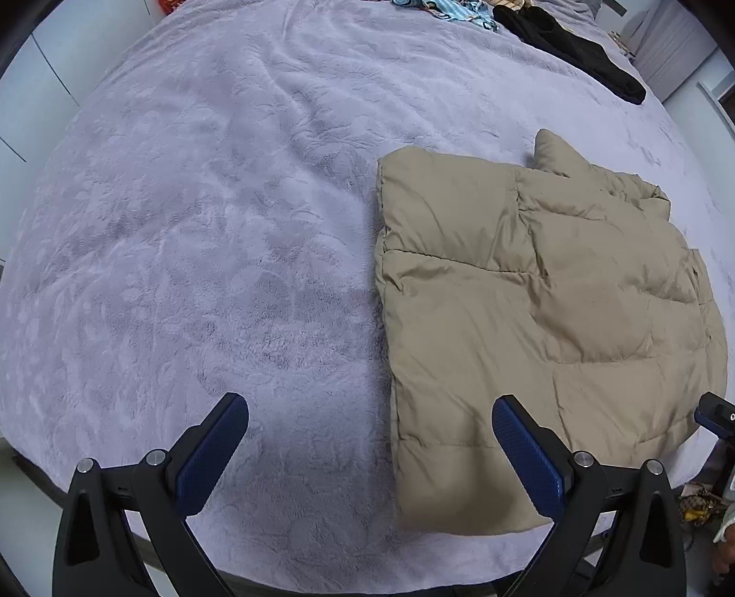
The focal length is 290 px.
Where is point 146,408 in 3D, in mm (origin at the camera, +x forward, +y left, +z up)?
(159, 164, -79)

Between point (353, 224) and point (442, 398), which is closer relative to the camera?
point (442, 398)

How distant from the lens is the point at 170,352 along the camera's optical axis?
175 mm

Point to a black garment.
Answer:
(574, 49)

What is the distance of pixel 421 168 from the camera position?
0.193m

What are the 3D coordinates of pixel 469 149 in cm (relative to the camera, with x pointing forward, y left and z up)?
(26.2, -10.6, 15.6)

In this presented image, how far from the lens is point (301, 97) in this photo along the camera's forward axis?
25.6 cm

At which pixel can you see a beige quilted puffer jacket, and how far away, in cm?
(530, 310), 17.6 cm

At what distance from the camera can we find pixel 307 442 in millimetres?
166

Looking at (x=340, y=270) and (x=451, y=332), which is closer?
(x=451, y=332)

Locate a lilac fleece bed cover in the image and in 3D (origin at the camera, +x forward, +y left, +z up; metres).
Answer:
[199, 224], at (0.214, 0.143, 0.065)

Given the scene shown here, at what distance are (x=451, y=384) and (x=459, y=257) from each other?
0.083 meters

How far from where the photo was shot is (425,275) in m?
0.174

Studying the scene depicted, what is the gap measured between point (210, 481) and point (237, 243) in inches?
7.24

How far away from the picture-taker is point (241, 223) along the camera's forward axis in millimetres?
218

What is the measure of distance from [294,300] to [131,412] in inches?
6.33

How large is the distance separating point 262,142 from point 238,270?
13.8 centimetres

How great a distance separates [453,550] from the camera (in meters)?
0.145

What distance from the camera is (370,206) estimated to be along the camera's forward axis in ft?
0.764

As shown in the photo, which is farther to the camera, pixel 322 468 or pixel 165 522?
pixel 322 468
